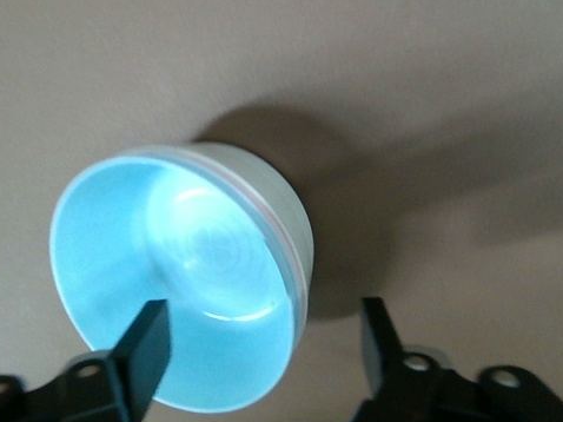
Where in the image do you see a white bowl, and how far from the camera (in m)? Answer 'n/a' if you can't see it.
x=269, y=189, 0.178 m
